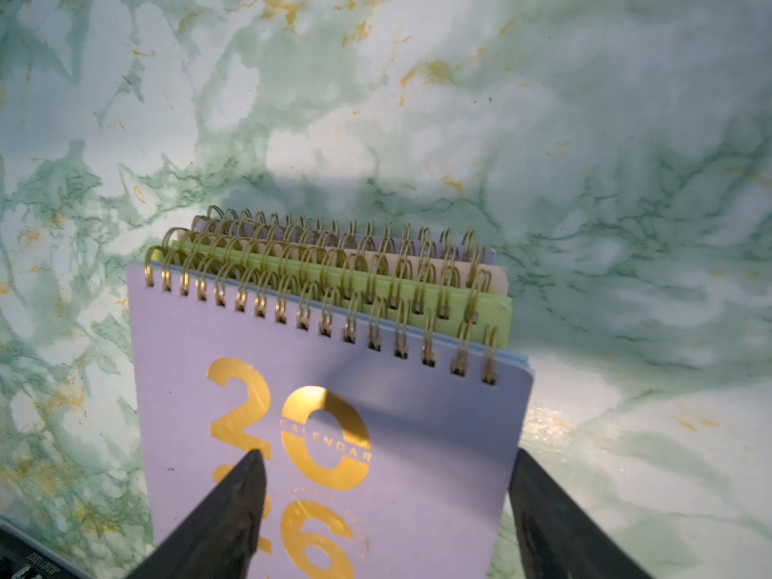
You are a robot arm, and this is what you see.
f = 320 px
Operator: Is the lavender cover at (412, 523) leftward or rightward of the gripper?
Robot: right
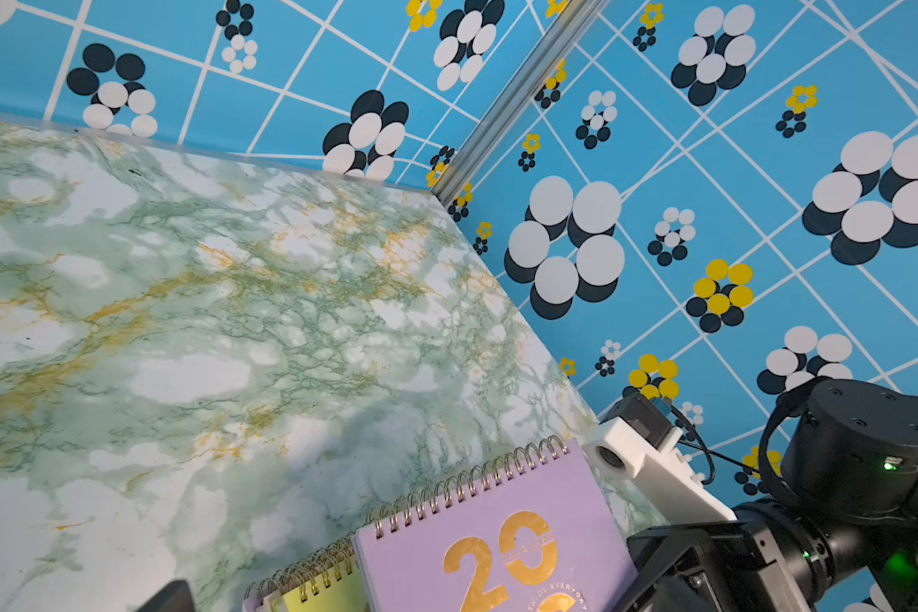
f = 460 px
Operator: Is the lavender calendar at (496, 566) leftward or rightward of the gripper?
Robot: right
